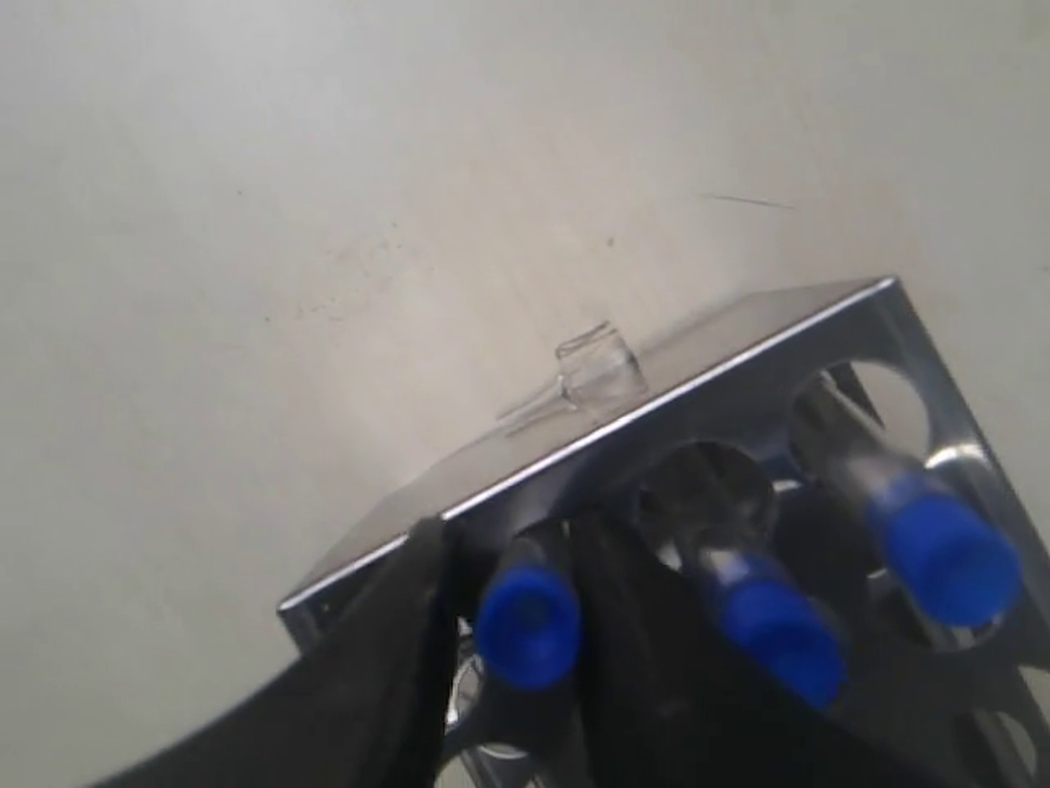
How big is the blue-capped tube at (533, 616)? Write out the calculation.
Physical size ~ 1.6 cm
Endpoints: (503, 678), (561, 563)
Size in pixels = sqrt((561 - 503)**2 + (678 - 563)**2) = 129 px
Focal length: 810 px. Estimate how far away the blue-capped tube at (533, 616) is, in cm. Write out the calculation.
Distance from the camera = focal length * physical size / size in pixels = 810 * 1.6 / 129 = 10.0 cm
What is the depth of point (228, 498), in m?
0.213
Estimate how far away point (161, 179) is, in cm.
21.2
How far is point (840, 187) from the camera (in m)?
0.208
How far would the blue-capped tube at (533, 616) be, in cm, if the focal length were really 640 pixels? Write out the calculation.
Distance from the camera = focal length * physical size / size in pixels = 640 * 1.6 / 129 = 7.9 cm
